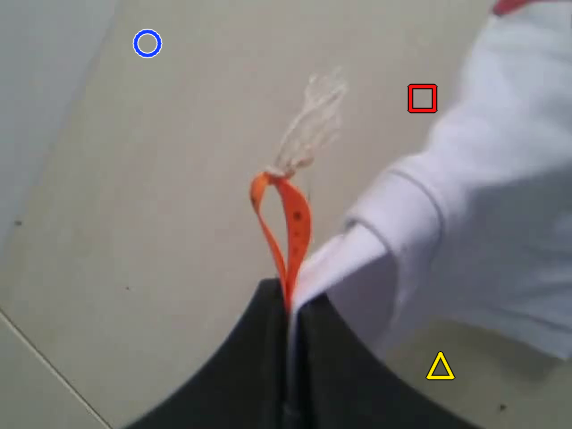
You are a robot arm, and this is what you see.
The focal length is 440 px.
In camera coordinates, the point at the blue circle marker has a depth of five hundred forty-one millimetres.
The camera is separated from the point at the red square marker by four hundred three millimetres.
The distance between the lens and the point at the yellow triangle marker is three hundred eighty-six millimetres.
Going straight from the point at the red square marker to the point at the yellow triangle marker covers two hundred thirty-six millimetres.
